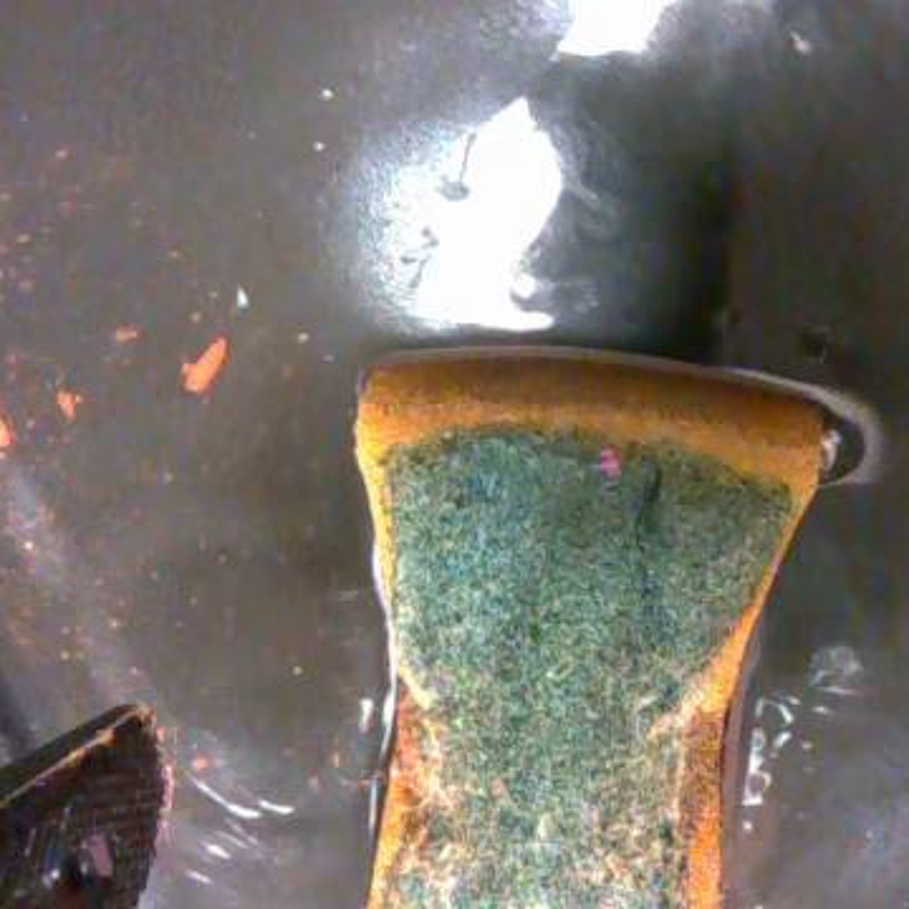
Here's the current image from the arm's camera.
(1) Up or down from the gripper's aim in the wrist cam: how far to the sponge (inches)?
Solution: Moving 1.2 inches up aligns it.
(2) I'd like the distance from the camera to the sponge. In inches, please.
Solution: It's roughly 3.5 inches from the lens.
